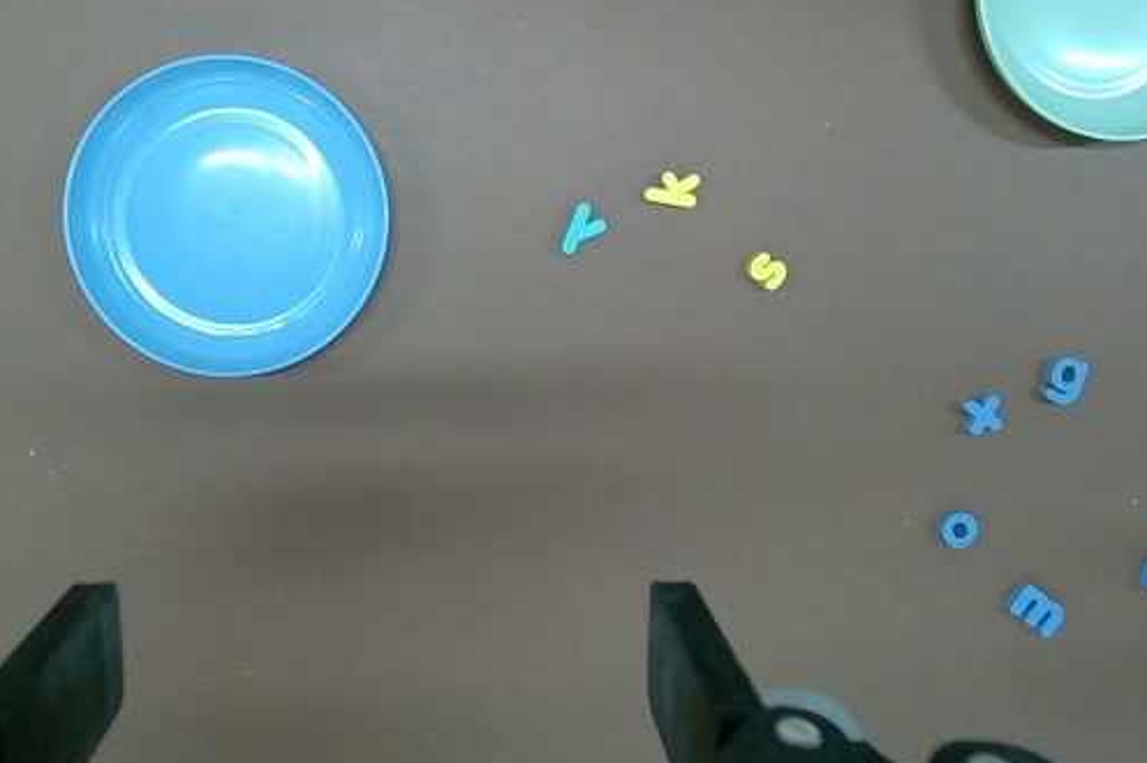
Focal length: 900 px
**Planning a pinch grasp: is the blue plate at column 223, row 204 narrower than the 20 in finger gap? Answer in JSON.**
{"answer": true}

